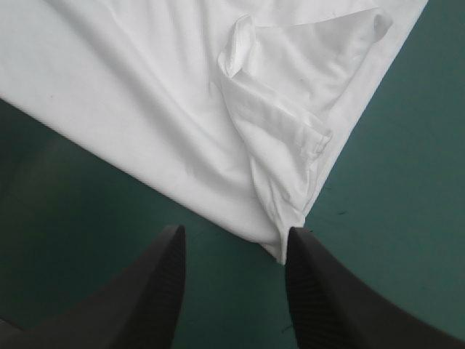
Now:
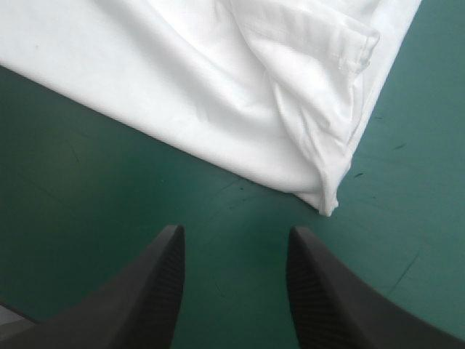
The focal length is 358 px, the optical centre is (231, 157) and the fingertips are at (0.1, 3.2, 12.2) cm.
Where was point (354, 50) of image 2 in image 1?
[313, 144]
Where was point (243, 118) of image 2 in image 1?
[223, 178]
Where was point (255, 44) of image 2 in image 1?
[239, 124]
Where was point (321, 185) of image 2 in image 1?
[280, 241]
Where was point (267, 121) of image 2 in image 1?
[242, 183]
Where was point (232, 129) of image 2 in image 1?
[214, 187]
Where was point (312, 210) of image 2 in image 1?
[271, 258]
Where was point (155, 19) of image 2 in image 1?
[158, 89]
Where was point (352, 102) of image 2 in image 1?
[308, 181]
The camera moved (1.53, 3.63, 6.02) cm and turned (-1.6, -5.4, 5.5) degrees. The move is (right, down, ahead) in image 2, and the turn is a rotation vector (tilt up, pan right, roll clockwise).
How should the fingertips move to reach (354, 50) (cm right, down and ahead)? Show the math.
In image 1: (313, 144)
Lens distortion: small
Corrected for the turn = (313, 144) rotated by (1.6, 5.4, -5.5) degrees = (347, 124)
Disparity in y = 124 - 50 = 74 px
Pixels from centre = 124 - 157 = -33 px
Depth = (focal length * move down - pixels from centre * move ahead) / disparity = (358 * 3.63 - (-33) * 6.02) / 74 = (1299.54 - (-198.66)) / 74 = 1498.2 / 74 = 20.2 cm
Right of the camera = (x - centre x) * depth / focal length = (354 - 231) * 20.2 / 358 = 6.9 cm
Down from the camera = (y - centre y) * depth / focal length = (50 - 157) * 20.2 / 358 = -6.0 cm
From the fingertips = (right, down, depth) - fingertips = (6.9, -6.0, 20.2) - (0.1, 3.2, 12.2) = (6.8, -9.2, 8.0) cm
Between the fingers? no
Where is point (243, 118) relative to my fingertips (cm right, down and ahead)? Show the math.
In image 1: (223, 178)
Lens distortion: small
Corrected for the turn = (223, 178) rotated by (1.6, 5.4, -5.5) degrees = (258, 167)
Disparity in y = 167 - 118 = 49 px
Pixels from centre = 167 - 157 = 10 px
Depth = (focal length * move down - pixels from centre * move ahead) / disparity = (358 * 3.63 - 10 * 6.02) / 49 = (1299.54 - 60.2) / 49 = 1239.34 / 49 = 25.3 cm
Right of the camera = (x - centre x) * depth / focal length = (243 - 231) * 25.3 / 358 = 0.8 cm
Down from the camera = (y - centre y) * depth / focal length = (118 - 157) * 25.3 / 358 = -2.8 cm
From the fingertips = (right, down, depth) - fingertips = (0.8, -2.8, 25.3) - (0.1, 3.2, 12.2) = (0.7, -6.0, 13.1) cm
Between the fingers? no
